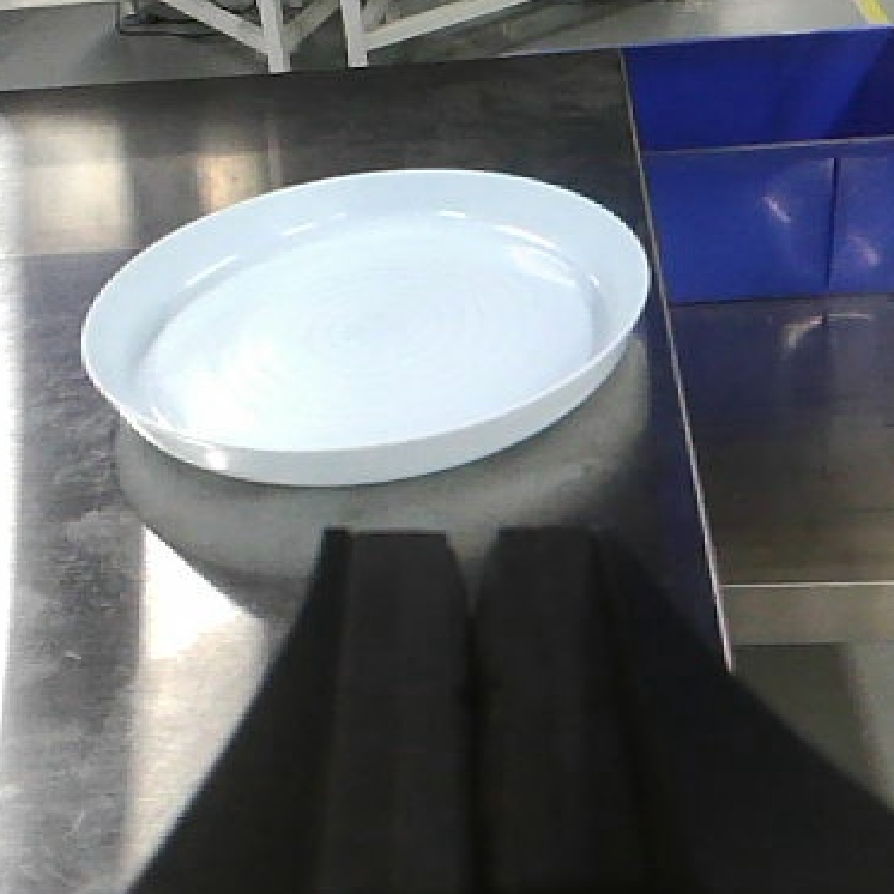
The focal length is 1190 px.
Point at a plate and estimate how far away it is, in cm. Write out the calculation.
Location: (387, 324)
Endpoints: (88, 375), (649, 281)
Size in the image = sqrt((649 - 88)^2 + (375 - 281)^2) = 569 px
Physical size: about 17.4 cm
Distance = focal length * physical size / size in the image = 1190 * 17.4 / 569 = 36.4 cm
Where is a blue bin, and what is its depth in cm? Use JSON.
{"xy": [813, 161], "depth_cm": 110.5}
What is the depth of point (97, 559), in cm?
31.0
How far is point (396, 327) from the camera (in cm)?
39.8
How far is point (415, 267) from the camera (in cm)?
43.2
